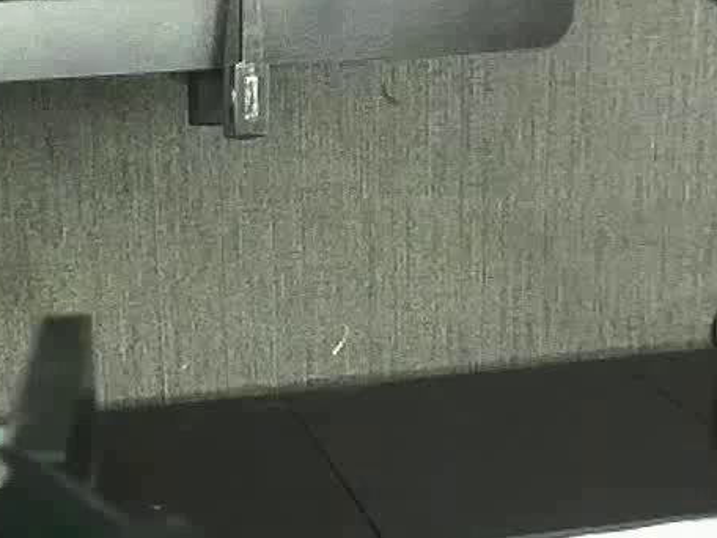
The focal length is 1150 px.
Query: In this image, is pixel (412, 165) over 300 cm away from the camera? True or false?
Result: false
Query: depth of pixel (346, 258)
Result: about 141.4 cm
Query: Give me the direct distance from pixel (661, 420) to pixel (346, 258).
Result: about 39.9 cm
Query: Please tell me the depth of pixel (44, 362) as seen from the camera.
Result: about 13.5 cm
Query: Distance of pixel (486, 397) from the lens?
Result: about 135.9 cm
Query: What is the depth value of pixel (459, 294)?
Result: about 145.6 cm
